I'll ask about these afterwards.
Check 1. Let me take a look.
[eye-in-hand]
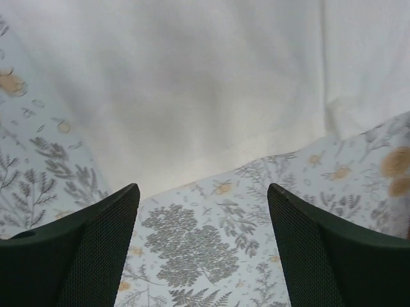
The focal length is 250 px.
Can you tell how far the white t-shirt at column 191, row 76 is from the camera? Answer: approximately 20.5 cm
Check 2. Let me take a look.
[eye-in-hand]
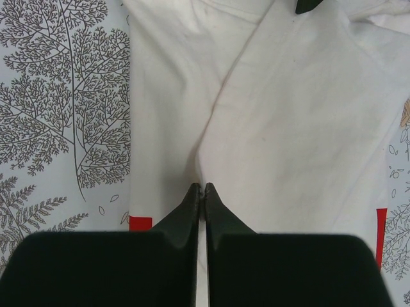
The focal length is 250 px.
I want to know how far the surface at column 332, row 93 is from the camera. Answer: approximately 18.1 cm
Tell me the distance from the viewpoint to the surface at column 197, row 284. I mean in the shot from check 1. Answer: approximately 34.1 cm
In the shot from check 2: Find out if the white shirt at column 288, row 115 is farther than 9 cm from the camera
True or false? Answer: true
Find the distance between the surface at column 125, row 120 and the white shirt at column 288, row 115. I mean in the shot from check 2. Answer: approximately 11.5 cm
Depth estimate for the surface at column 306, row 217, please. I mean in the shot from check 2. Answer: approximately 18.2 cm
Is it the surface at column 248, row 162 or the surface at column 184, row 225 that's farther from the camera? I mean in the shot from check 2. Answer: the surface at column 248, row 162
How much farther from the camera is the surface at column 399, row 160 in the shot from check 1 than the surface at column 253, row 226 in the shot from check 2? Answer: 9.8 cm
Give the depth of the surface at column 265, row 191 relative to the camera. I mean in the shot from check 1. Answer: approximately 27.5 cm
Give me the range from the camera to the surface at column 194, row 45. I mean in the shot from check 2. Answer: approximately 16.2 cm
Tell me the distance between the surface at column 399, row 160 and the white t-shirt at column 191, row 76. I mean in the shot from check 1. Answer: approximately 25.0 cm
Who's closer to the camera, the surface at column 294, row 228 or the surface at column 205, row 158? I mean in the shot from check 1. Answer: the surface at column 294, row 228
